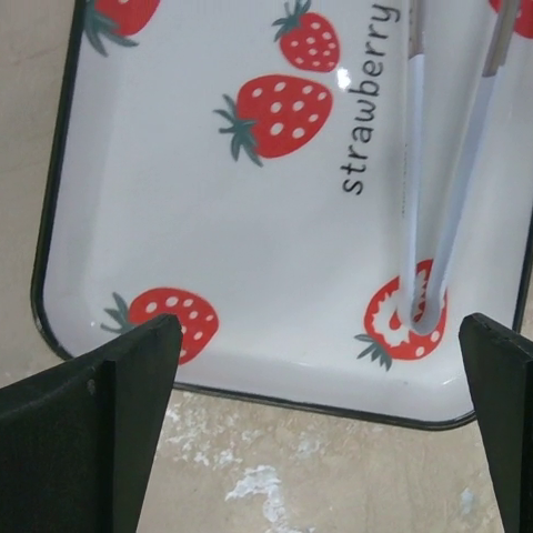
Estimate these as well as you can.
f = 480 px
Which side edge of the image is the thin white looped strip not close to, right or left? left
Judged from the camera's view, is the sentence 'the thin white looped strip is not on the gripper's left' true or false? true
